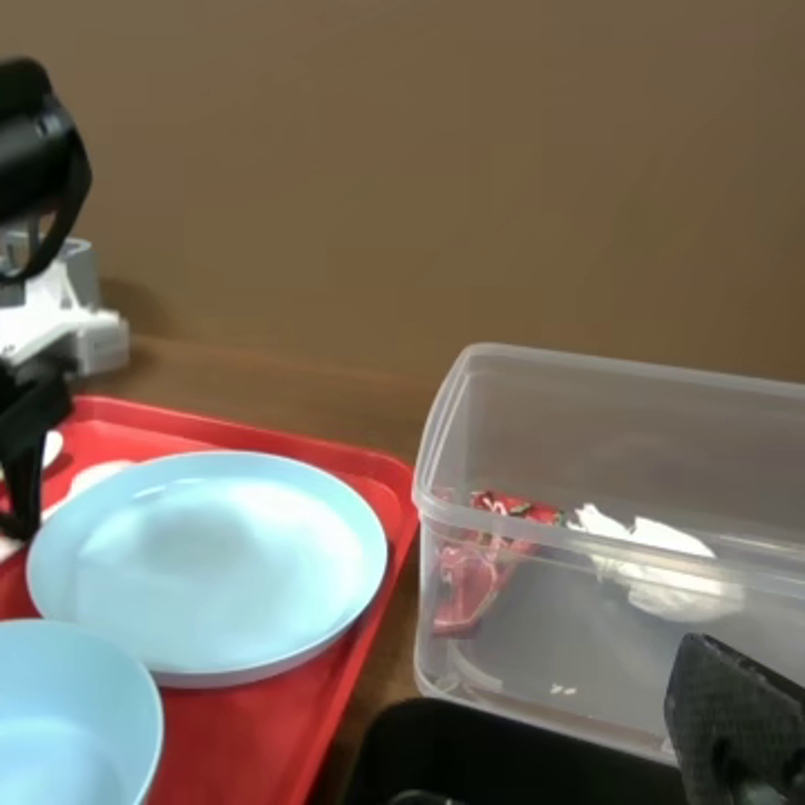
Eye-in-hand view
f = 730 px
- How far off is the light-blue bowl near x=65, y=736 from the fingertips in each gripper direction? Answer in a sentence.
- The TCP reaches the light-blue bowl near x=65, y=736 after a tool-frame translation of 4.0 inches to the left, 6.6 inches down and 5.1 inches forward.
- how far forward along the approach axis is the light-blue plate near x=209, y=560 relative to the finger tips
Answer in a sentence.
- Ignoring sideways offset, the light-blue plate near x=209, y=560 is ahead of the fingertips along the tool axis by 9.9 inches.
- Estimate the left/right move needed to align the gripper with the light-blue plate near x=209, y=560. Answer in a sentence.
- The lateral offset of the light-blue plate near x=209, y=560 from the gripper fingertips is 2.4 inches to the left.
